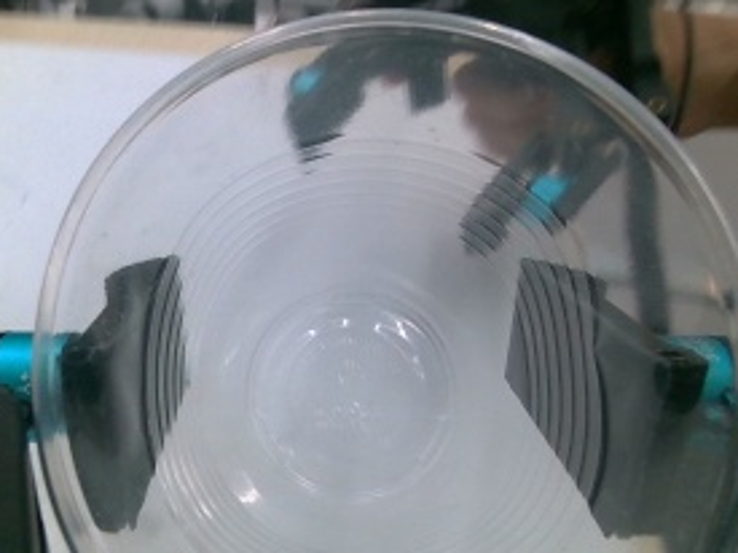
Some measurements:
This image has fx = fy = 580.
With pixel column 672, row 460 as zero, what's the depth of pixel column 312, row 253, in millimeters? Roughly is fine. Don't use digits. thirty-nine millimetres
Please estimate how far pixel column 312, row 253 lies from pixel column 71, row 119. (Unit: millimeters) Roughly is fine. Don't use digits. three hundred forty-six millimetres
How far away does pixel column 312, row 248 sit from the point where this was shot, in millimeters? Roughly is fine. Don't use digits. one hundred twenty-two millimetres
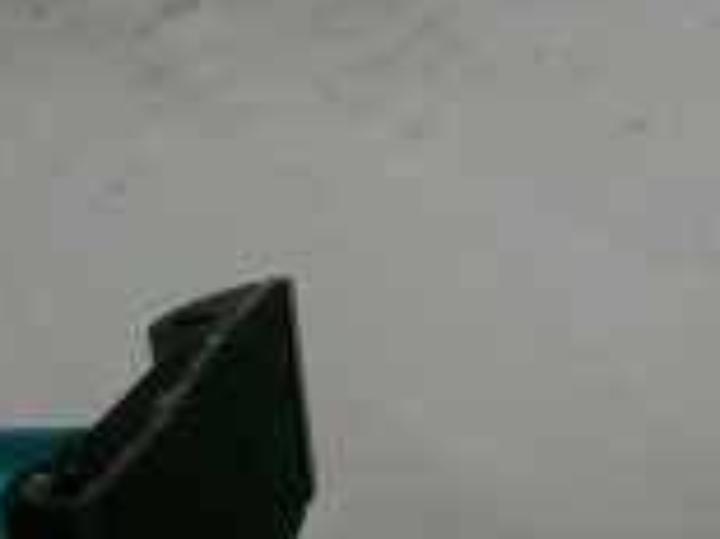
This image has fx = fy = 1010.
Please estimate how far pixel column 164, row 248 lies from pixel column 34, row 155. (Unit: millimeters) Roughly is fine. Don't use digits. forty-two millimetres
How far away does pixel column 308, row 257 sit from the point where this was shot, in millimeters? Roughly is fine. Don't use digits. one hundred seventy-three millimetres
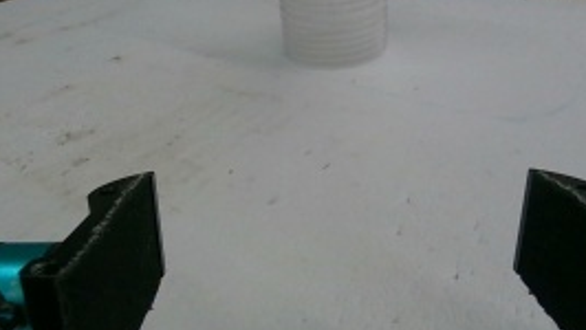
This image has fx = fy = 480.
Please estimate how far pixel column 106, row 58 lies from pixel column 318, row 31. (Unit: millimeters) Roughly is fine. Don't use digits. one hundred seventy-five millimetres
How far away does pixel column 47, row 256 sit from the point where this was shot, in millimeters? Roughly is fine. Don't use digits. seventy-one millimetres
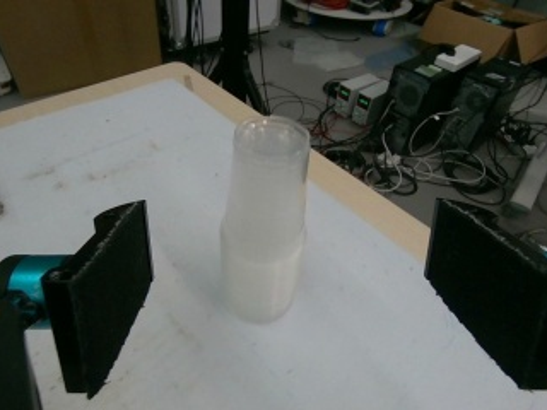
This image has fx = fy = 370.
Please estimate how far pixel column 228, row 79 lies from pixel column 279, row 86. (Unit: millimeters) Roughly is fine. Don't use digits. five hundred eighty-four millimetres
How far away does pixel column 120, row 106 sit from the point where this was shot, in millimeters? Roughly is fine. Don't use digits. five hundred eighty-nine millimetres
